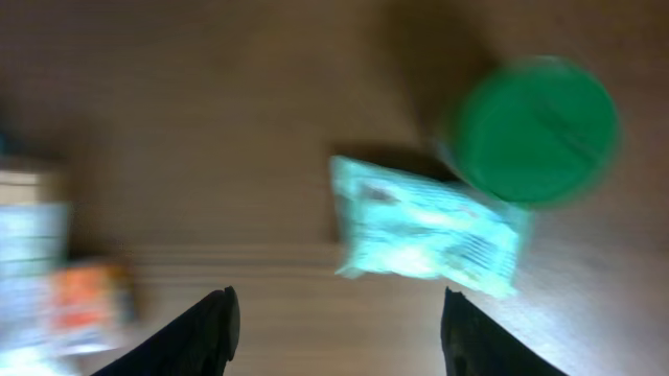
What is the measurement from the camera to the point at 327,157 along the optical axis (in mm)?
246

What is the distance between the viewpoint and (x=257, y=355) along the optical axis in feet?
0.94

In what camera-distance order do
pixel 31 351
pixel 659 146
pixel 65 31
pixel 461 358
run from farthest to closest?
1. pixel 31 351
2. pixel 65 31
3. pixel 659 146
4. pixel 461 358

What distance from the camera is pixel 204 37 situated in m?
0.24

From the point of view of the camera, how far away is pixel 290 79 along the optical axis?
0.24 m

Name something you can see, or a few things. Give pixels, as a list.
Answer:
- round green lid [533,127]

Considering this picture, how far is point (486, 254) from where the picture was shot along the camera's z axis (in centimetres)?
23.2

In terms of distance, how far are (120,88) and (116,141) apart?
4.1 centimetres

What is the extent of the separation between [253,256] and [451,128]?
176mm

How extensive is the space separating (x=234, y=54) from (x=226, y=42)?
1.0 centimetres

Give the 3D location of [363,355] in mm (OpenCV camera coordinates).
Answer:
(26, 138, 276)

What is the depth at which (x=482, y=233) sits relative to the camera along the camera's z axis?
230 mm

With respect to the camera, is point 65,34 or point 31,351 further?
point 31,351

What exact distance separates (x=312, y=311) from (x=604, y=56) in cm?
27.1

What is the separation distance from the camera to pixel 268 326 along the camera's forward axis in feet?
0.92

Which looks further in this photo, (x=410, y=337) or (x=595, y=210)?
(x=410, y=337)

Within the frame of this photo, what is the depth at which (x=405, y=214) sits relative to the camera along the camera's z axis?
0.769 ft

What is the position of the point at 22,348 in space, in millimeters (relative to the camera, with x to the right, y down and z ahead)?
(-244, 128, 266)
